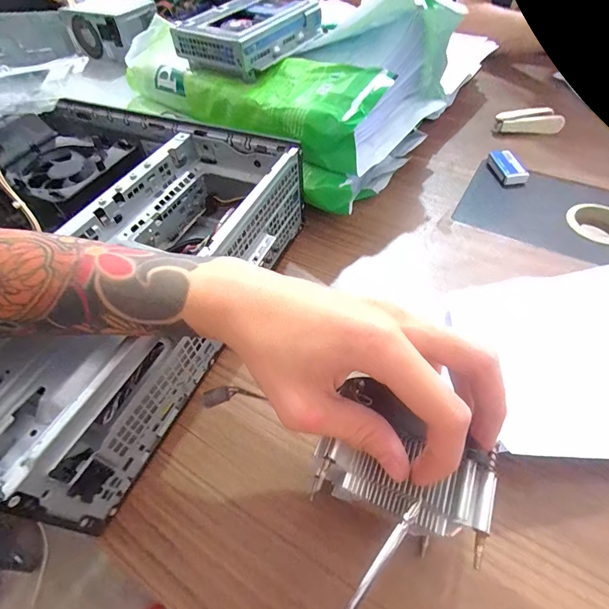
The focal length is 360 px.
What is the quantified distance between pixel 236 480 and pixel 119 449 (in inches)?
3.23

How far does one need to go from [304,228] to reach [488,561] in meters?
0.34

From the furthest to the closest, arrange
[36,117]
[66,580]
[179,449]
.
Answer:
[66,580], [36,117], [179,449]

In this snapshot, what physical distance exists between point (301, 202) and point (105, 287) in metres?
0.26

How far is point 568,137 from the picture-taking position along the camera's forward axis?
554 mm

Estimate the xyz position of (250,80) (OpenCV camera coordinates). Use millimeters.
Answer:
(-65, -271, 439)

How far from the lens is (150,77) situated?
51.2cm

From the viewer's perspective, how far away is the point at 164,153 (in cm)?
37.0

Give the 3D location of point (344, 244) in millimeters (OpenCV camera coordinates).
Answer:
(45, -68, 409)

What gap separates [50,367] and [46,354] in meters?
0.01

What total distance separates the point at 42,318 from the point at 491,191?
49.3 cm

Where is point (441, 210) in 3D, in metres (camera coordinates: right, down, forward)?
(0.167, -0.115, 0.443)

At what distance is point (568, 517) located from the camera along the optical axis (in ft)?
0.78

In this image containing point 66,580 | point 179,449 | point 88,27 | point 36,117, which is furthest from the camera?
point 66,580

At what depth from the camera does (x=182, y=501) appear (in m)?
0.25

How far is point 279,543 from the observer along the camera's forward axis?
0.769 feet

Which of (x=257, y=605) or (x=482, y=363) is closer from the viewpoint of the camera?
(x=482, y=363)

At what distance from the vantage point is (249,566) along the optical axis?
22.8cm

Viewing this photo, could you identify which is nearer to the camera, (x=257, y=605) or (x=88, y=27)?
(x=257, y=605)

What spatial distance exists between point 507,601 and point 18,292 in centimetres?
32.7

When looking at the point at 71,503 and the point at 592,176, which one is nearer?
the point at 71,503

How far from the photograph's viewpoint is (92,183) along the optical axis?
375 millimetres

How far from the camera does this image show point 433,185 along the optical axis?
0.48 m
